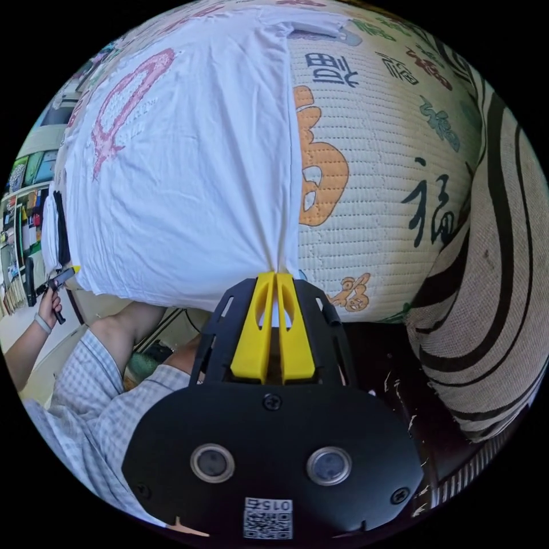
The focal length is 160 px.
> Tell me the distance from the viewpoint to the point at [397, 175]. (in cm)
10.4 centimetres
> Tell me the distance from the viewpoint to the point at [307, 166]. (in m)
0.115 metres
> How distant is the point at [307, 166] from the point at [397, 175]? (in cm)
8.6 centimetres
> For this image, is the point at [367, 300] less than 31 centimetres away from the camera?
Yes
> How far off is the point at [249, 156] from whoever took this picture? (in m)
0.116 metres
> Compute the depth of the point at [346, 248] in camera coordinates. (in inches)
5.4 inches
